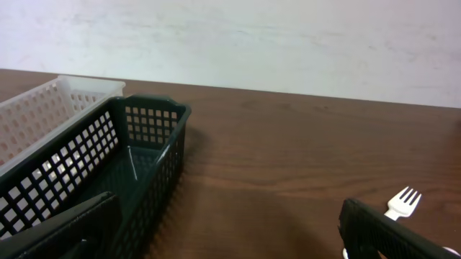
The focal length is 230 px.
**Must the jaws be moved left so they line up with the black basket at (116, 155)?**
yes

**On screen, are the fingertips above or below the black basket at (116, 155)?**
below

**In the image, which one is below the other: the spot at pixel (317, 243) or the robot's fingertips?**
the spot at pixel (317, 243)

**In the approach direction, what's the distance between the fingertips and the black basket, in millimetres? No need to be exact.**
243 mm

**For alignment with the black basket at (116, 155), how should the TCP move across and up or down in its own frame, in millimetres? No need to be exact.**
left 178 mm, down 119 mm

